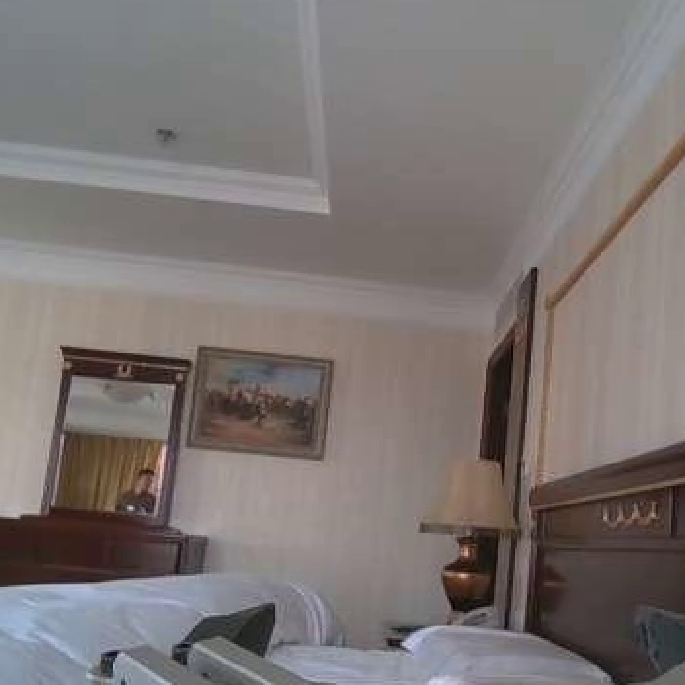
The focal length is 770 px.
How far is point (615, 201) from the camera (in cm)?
242.3
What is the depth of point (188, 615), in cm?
182.6
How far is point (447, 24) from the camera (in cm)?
230.7
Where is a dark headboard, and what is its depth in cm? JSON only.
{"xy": [635, 531], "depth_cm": 181.7}
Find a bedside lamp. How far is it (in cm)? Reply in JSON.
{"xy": [475, 506], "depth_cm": 314.3}
